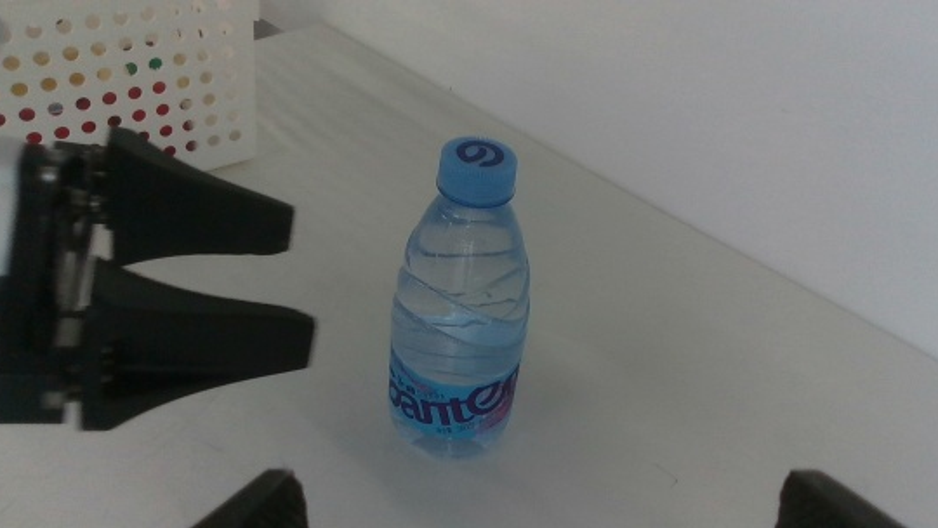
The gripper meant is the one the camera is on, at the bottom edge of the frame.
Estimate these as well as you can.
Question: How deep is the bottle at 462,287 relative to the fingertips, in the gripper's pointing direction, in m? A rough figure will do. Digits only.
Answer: 0.21

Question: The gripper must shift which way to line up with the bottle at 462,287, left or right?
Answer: left

